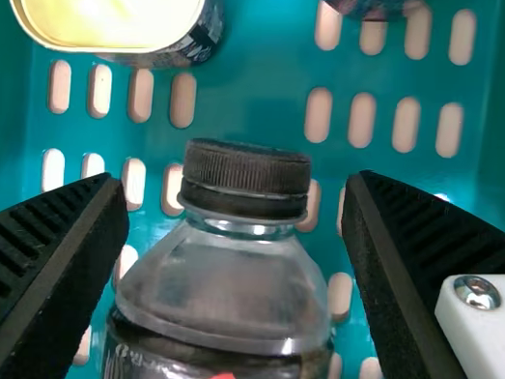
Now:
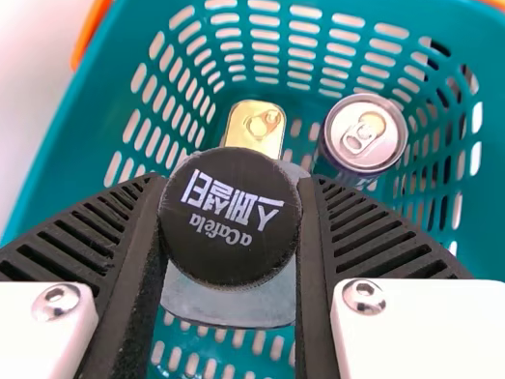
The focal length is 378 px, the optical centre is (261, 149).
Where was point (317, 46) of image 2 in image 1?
out of view
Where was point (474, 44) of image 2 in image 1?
out of view
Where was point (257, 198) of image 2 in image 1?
moved
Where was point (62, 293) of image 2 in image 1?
on the gripper
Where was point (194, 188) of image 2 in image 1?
moved
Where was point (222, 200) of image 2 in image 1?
moved
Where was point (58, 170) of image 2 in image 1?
out of view
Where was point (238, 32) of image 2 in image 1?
out of view
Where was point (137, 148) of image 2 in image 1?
out of view
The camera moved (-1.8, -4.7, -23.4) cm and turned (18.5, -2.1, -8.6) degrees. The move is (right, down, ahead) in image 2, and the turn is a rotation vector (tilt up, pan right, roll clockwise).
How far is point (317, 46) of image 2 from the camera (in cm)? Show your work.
Same point in image 1: out of view, so can't triangulate
Depth by eye ≈ 33.2 cm
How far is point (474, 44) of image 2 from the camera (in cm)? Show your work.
Same point in image 1: out of view, so can't triangulate
Depth by eye ≈ 25.2 cm
